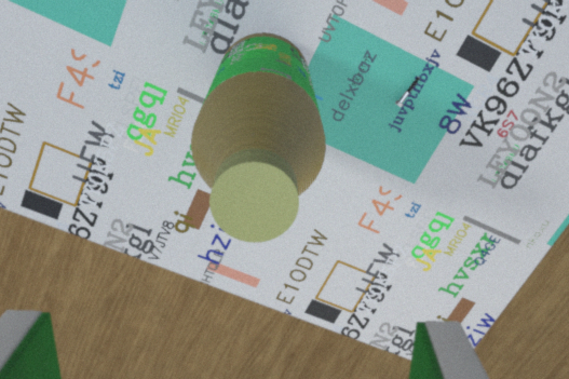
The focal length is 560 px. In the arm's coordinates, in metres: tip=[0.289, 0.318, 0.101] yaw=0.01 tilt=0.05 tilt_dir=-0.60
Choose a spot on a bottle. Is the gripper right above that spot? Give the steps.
Bottle: at (258, 131)
Where the gripper would land: (251, 188)
Error right in the image ≈ 0.001 m
Error up in the image ≈ 0.011 m
Image right, in the arm's axes = (cos(yaw), sin(yaw)) = (cos(0.01), sin(0.01)) = (1.000, 0.010)
Image up, in the arm's axes = (-sin(yaw), cos(yaw)) = (-0.010, 1.000)
Move = error right × image right + error up × image up = 0.001 × (1.000, 0.010) + 0.011 × (-0.010, 1.000) = (0.001, 0.011) m
Target = tip + move = (0.289, 0.318) + (0.001, 0.011) = (0.290, 0.329) m
Length of the move = √(0.001² + 0.011²) = 0.011 m
Lined up (within 0.02 m)? 0.011 < 0.02, so yes
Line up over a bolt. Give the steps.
Bolt: at (407, 93)
Where the gripper would land: (251, 188)
Error right in the image ≈ 0.092 m
Error up in the image ≈ -0.012 m (measured in the arm's xy plane; from this camera angle, the point appears above the landing spot)
Image right, in the arm's axes = (cos(yaw), sin(yaw)) = (cos(0.01), sin(0.01)) = (1.000, 0.010)
Image up, in the arm's axes = (-sin(yaw), cos(yaw)) = (-0.010, 1.000)
Move = error right × image right + error up × image up = 0.092 × (1.000, 0.010) + (-0.012) × (-0.010, 1.000) = (0.092, -0.011) m
Target = tip + move = (0.289, 0.318) + (0.092, -0.011) = (0.381, 0.307) m
Length of the move = √(0.092² + (-0.011)²) = 0.093 m
Lined up already (within 0.02 m)? 0.093 ≥ 0.02, so no
